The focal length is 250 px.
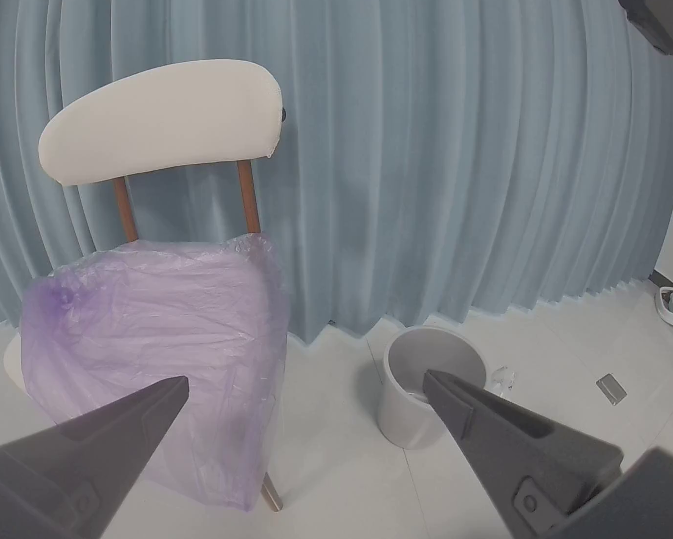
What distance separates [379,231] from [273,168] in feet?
1.04

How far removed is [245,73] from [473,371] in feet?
2.38

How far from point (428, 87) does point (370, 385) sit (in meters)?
0.82

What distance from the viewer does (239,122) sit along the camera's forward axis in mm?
334

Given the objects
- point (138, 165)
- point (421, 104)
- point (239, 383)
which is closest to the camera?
point (239, 383)

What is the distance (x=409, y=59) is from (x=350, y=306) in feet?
2.38

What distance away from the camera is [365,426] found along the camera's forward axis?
604 mm

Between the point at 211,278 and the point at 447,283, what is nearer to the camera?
the point at 211,278

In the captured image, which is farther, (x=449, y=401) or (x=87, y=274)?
(x=87, y=274)

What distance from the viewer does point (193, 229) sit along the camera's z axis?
2.043ft

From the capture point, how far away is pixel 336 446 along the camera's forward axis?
553 mm

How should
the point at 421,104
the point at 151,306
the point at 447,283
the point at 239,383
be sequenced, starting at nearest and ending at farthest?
the point at 239,383, the point at 151,306, the point at 421,104, the point at 447,283

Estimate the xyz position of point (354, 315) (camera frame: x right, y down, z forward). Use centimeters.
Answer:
(5.8, 14.8, 82.0)

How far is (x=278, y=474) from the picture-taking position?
0.48 m

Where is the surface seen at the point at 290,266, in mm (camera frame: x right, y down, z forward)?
(-126, -8, 692)

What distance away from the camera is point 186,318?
0.922 feet

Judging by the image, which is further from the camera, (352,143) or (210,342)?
(352,143)

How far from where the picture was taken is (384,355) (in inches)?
20.39

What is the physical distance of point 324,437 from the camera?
57.1 cm

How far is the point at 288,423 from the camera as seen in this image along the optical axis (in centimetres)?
59.4

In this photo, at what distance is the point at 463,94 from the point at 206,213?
0.70 meters

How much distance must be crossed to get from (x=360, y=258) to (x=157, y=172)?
0.58 metres

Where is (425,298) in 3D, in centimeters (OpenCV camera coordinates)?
(28.1, 9.2, 78.4)
